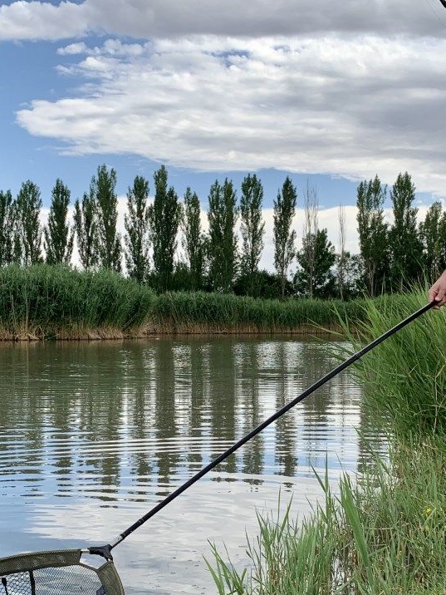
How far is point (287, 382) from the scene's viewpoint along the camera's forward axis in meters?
16.8

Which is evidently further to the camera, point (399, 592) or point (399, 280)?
point (399, 280)

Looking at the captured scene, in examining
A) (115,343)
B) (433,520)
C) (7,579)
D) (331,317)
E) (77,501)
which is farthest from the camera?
(331,317)

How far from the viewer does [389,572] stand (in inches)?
169

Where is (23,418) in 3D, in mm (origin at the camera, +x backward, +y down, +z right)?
(-12331, 1540, -2532)

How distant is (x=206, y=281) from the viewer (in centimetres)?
5076

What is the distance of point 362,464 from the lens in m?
8.13

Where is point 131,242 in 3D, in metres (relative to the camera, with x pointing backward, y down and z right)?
(-52.21, -2.92, -4.86)

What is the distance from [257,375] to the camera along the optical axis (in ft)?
61.5

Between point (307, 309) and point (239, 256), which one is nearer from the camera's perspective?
point (307, 309)

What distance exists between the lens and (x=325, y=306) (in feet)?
129

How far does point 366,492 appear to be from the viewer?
589 cm

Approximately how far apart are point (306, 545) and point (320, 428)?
282 inches

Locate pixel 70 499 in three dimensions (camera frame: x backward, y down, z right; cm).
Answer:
(-735, 154, -117)

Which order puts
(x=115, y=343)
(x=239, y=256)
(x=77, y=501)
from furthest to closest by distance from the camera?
(x=239, y=256), (x=115, y=343), (x=77, y=501)

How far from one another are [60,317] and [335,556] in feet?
93.2

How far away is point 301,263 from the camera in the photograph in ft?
180

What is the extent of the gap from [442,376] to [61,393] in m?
9.00

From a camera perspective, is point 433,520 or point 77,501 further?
point 77,501

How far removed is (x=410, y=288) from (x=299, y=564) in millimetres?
5453

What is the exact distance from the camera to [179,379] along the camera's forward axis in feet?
58.8

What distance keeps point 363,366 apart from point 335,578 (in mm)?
3848

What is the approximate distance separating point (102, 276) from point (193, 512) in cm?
2749
